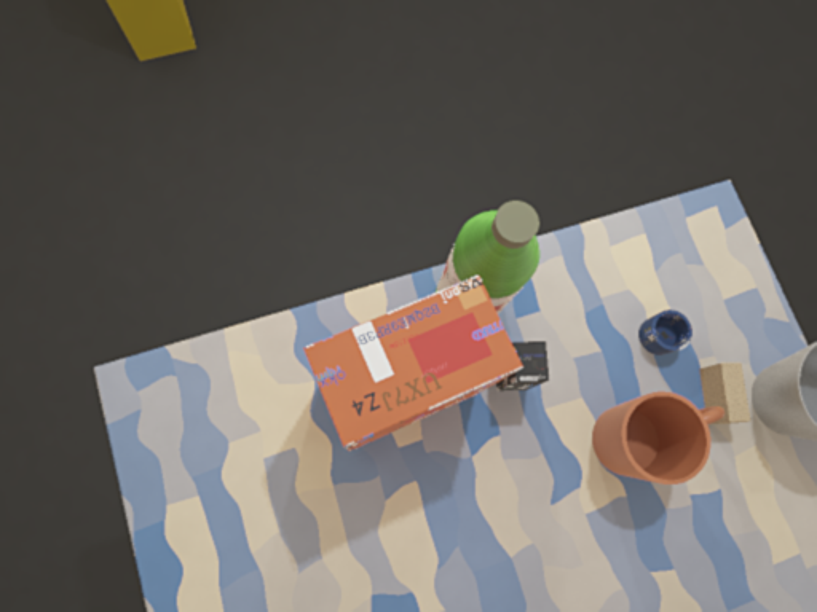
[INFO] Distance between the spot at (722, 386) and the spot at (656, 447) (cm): 8.2 cm
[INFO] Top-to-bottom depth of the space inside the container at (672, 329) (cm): 2.6 cm
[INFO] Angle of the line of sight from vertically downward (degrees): 14°
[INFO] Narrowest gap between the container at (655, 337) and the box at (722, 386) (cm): 3.1 cm
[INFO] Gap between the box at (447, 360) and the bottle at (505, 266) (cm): 0.8 cm
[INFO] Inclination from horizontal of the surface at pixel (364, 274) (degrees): 0°
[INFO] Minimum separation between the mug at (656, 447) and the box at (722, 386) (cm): 1.4 cm
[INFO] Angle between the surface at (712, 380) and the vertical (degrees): 0°
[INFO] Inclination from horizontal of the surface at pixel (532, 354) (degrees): 0°
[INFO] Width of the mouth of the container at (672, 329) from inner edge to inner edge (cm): 3.3 cm
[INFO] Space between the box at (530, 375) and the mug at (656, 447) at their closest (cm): 6.7 cm
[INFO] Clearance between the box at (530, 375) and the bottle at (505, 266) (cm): 3.1 cm
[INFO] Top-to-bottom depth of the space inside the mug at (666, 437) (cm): 7.8 cm
